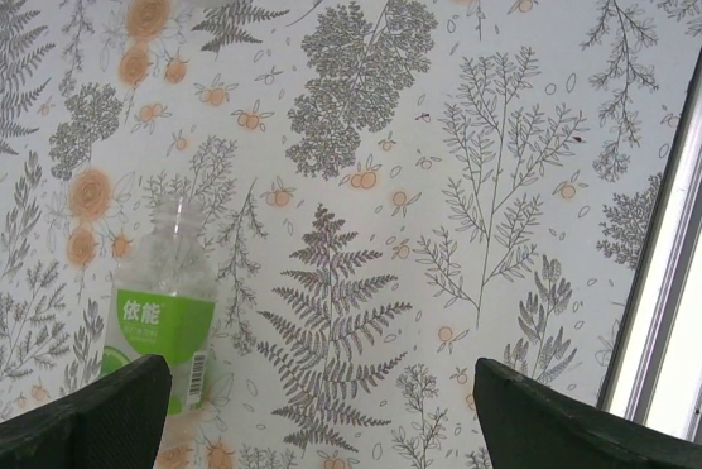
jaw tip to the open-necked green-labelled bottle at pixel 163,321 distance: 6.8 in
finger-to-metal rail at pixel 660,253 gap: 8.8 in
